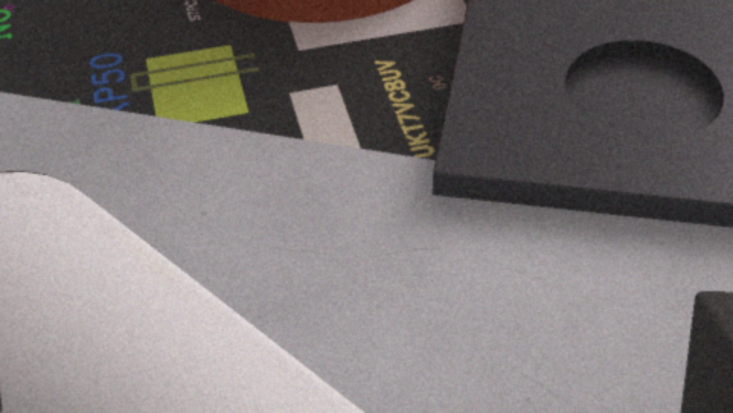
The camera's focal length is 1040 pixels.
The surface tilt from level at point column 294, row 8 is 90 degrees.
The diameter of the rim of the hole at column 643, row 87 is 5.1 cm.
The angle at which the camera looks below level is 45 degrees.
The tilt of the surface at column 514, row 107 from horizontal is 0 degrees.
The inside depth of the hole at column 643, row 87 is 0.6 cm.
